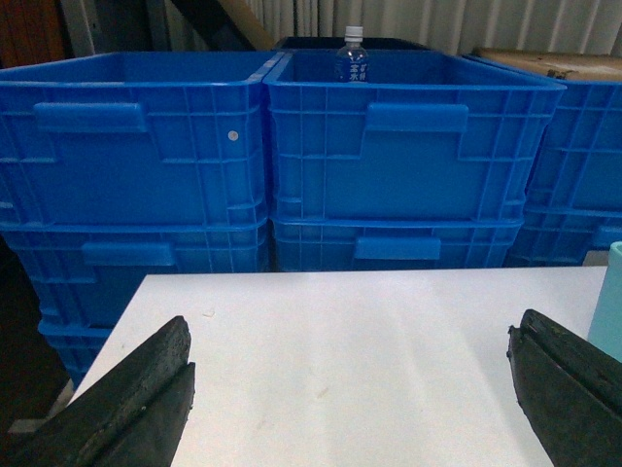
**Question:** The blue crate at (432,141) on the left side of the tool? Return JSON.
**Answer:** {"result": false}

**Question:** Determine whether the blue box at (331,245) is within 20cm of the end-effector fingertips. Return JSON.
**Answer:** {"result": false}

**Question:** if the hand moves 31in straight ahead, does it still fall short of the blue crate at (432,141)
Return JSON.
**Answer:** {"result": false}

